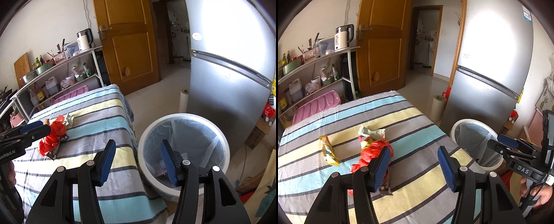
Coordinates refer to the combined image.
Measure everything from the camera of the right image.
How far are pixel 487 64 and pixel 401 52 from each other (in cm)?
119.0

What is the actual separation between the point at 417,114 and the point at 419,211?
0.269m

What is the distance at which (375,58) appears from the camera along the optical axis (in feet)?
3.309

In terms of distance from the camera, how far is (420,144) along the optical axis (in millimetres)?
247

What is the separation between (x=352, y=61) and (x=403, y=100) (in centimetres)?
95.7

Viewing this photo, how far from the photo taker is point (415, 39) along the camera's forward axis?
230.3 cm

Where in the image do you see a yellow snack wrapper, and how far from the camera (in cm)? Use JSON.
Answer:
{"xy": [328, 151], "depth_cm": 17.5}

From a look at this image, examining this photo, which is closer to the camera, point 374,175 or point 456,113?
point 374,175

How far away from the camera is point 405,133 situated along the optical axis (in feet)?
0.884

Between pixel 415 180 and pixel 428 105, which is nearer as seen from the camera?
pixel 415 180

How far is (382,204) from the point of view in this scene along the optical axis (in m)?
0.134

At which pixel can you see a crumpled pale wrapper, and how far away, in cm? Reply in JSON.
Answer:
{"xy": [371, 132], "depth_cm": 24.0}

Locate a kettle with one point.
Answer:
[342, 38]

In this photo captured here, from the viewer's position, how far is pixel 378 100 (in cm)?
37.8

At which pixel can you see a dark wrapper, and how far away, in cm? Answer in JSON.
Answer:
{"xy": [386, 187], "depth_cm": 15.7}

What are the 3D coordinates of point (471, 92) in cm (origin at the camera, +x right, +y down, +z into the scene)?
(37.3, -18.7, 61.2)

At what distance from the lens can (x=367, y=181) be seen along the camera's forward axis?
0.064 m

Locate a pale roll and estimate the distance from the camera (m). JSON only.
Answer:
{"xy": [438, 108], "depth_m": 1.005}

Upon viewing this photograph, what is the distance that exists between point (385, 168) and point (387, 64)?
137.6cm

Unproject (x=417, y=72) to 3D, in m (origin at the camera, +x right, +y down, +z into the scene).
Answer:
(0.058, -1.256, 2.584)

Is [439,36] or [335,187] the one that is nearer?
[335,187]

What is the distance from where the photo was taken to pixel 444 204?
0.465 ft

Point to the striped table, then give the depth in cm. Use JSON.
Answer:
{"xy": [409, 120], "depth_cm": 30.9}
